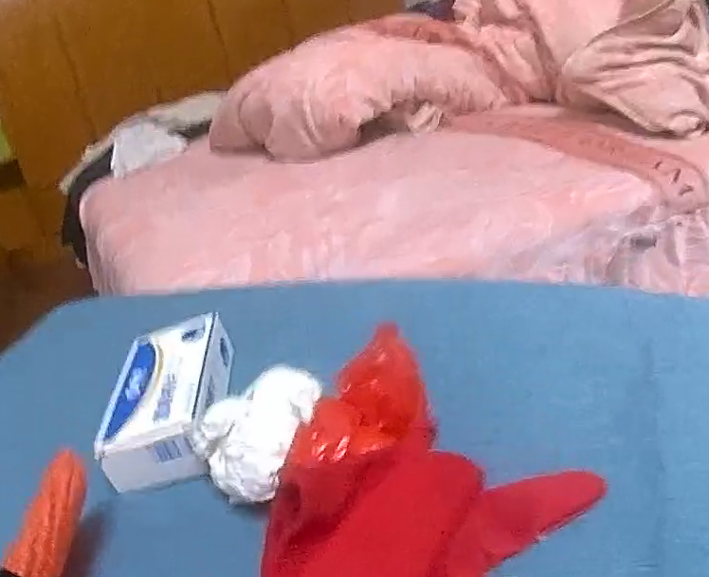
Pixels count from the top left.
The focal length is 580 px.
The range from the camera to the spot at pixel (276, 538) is 18 centimeters.
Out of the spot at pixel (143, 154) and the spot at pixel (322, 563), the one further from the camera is the spot at pixel (143, 154).
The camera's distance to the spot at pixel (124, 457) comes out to 24 centimeters.
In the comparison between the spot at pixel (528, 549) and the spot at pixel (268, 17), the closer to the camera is the spot at pixel (528, 549).
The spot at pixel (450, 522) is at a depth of 18 centimeters.
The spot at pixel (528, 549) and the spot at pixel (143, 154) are 148 centimeters apart.
